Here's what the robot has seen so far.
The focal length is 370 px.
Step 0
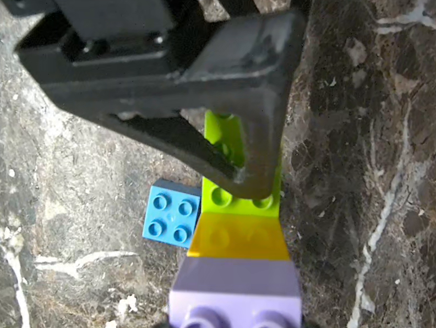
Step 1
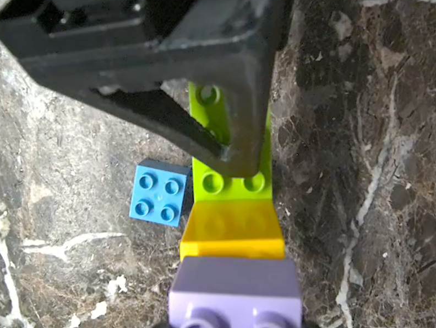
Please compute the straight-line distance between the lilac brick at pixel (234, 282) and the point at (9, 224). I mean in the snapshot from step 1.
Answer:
About 22.5 centimeters apart.
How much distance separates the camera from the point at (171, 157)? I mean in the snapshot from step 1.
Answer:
The camera is 24.8 centimeters from the point at (171, 157).
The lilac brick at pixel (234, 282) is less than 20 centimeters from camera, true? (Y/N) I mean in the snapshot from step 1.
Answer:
Y
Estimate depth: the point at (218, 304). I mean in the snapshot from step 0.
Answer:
Around 9.0 centimeters.
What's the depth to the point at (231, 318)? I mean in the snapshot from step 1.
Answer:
About 9.0 centimeters from the camera.
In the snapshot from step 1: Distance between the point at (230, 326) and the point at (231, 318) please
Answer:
I'd say 0.2 centimeters.
